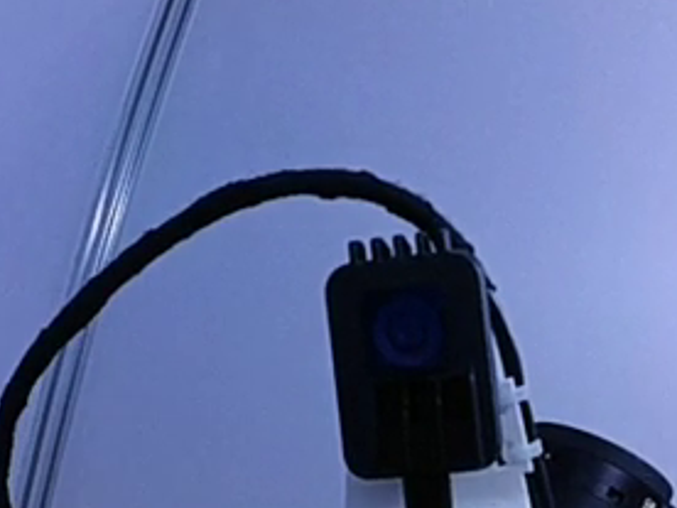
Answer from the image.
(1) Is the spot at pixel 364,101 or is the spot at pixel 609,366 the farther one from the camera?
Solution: It's the spot at pixel 364,101.
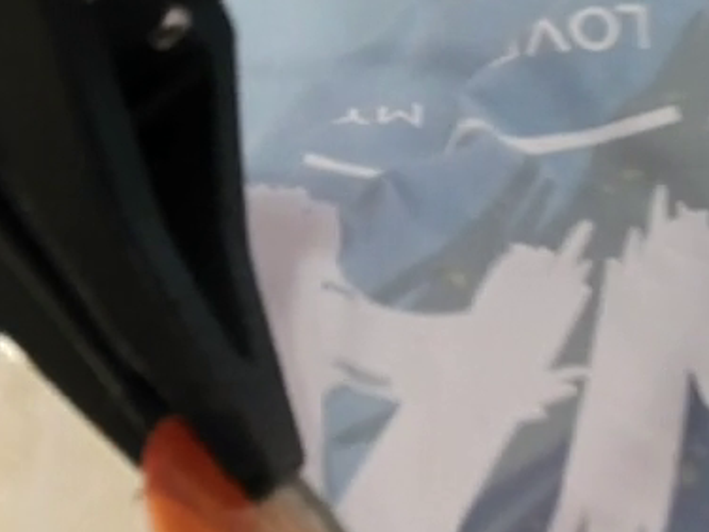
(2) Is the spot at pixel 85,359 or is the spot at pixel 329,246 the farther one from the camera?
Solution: It's the spot at pixel 329,246.
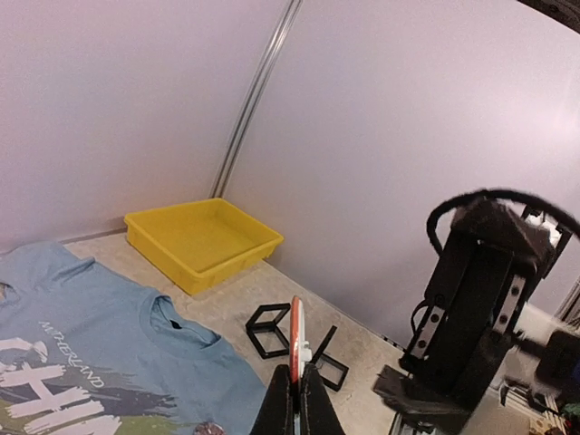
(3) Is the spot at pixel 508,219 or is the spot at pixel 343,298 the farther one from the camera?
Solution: It's the spot at pixel 343,298.
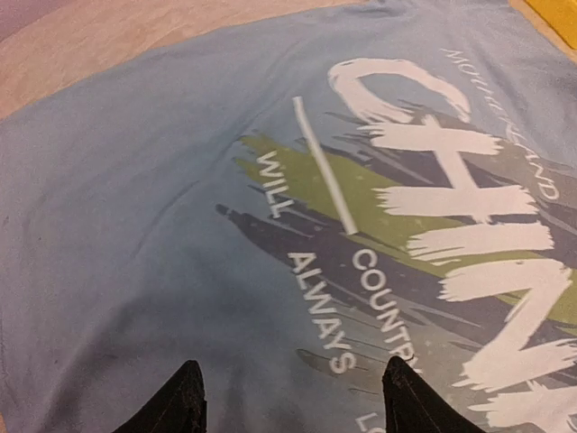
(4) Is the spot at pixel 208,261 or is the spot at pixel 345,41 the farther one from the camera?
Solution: It's the spot at pixel 345,41.
